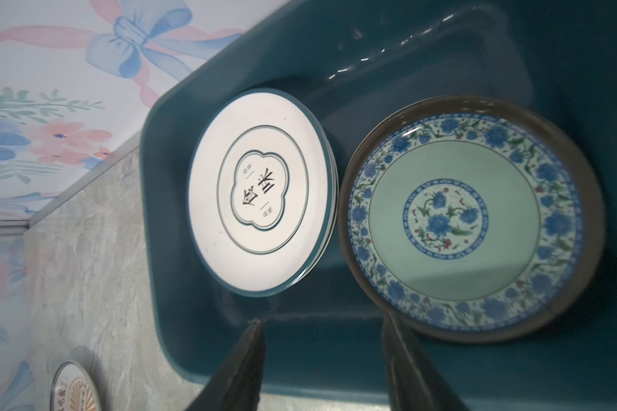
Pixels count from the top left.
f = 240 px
With 3 centimeters more along my pointing direction, would I still be short of the blue-green patterned plate seen at (470, 204)? Reply YES or NO.
=> YES
Sideways move to line up with the blue-green patterned plate seen at (470, 204), please. [cm] Reply in plain English.
=> From here, 10.3 centimeters right.
Determine, in the wrist camera frame, whether the TCP must shift up or down to point straight at the blue-green patterned plate seen at (470, 204). Reply in plain English.
=> It has to go up to point at the blue-green patterned plate seen at (470, 204).
